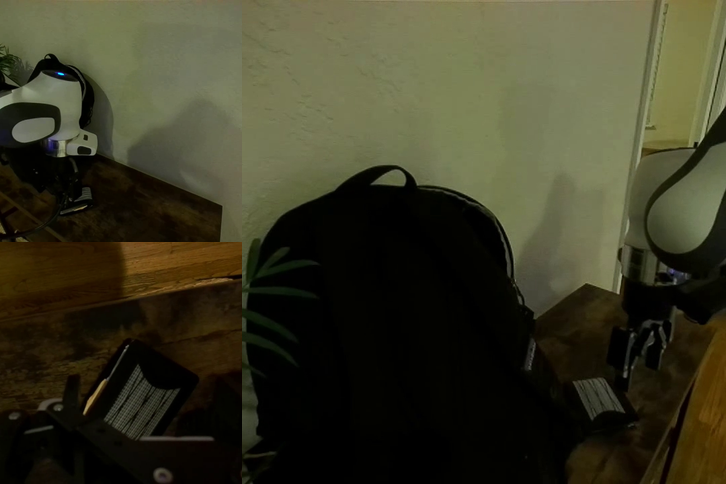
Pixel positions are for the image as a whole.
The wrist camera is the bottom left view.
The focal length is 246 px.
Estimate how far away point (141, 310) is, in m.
0.246
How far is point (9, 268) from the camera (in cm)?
92.4
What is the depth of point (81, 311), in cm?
24.0
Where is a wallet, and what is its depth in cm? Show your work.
Position in the image: (144, 400)
Opposite edges: (101, 372), (175, 415)
Span in the image = √((175 − 101)² + (415 − 372)²) = 86 px
True span ≈ 8.9 cm
Depth = focal length × true span ÷ span in the image = 246 × 8.9 ÷ 86 = 25.5 cm
